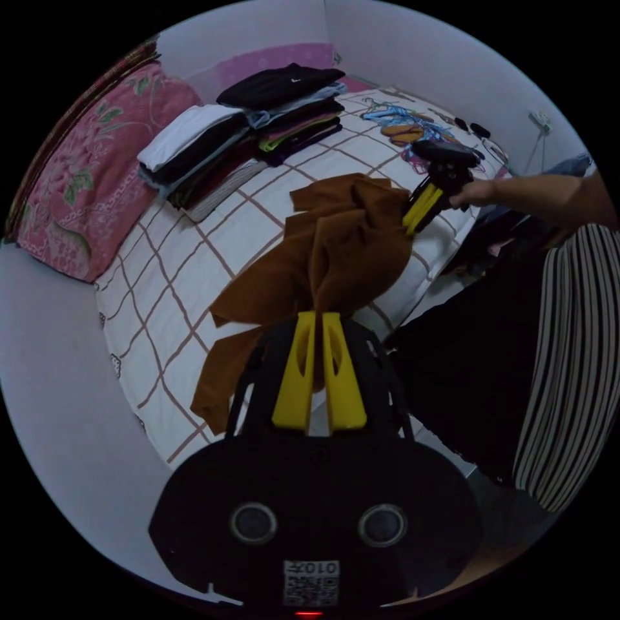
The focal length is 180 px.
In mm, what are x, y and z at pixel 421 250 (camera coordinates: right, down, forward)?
(293, -178, 410)

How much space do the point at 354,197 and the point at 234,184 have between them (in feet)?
1.22

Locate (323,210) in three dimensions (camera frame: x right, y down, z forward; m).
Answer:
(0.032, -0.271, 0.415)

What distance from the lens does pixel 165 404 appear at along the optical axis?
401 mm

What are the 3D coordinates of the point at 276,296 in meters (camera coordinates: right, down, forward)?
(-0.075, -0.044, 0.389)

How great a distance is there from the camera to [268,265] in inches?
15.72

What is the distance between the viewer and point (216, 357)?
0.39 metres

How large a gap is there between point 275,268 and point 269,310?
97 millimetres

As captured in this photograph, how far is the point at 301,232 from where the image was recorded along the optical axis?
410mm

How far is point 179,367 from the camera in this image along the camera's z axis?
41.3 centimetres

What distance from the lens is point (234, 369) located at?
1.246 ft

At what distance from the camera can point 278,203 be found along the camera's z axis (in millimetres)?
451

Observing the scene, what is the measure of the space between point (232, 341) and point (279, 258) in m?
0.22

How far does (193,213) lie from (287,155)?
361mm

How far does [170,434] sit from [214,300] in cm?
45.8

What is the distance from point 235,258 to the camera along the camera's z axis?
438 millimetres

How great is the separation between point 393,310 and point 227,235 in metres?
0.49

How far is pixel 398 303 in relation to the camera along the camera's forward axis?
0.41 meters
